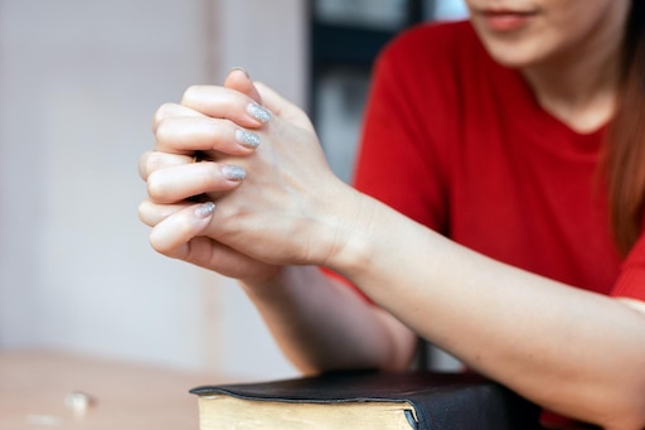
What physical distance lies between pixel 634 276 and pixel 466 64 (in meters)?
0.42

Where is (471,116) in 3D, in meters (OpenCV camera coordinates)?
(0.17, -0.11, 1.14)

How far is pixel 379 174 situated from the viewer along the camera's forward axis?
1.10 meters

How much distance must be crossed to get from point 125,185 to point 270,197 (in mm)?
1959

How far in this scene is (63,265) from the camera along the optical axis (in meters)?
2.46

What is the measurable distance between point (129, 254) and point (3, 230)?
1.22 ft

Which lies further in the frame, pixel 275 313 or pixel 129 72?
pixel 129 72

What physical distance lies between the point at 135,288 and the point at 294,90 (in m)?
0.70

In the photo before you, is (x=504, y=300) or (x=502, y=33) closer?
(x=504, y=300)

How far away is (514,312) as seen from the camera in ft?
2.43

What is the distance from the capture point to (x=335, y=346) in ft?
3.03

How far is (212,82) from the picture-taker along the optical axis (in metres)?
2.75

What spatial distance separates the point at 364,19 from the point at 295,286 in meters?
2.09

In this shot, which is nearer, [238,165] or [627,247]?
[238,165]

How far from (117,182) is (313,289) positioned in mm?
1780

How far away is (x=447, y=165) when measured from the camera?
114 cm

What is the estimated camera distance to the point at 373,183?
110 cm

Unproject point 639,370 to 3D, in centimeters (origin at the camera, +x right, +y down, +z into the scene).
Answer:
(25, 12, 78)

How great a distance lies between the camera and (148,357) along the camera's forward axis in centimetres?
264

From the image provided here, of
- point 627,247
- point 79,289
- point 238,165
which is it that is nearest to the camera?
point 238,165

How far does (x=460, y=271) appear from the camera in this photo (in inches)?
28.8

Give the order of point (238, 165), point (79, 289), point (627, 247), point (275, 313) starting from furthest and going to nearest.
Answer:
point (79, 289)
point (627, 247)
point (275, 313)
point (238, 165)

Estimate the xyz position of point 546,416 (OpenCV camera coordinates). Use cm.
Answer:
(23, 21, 102)
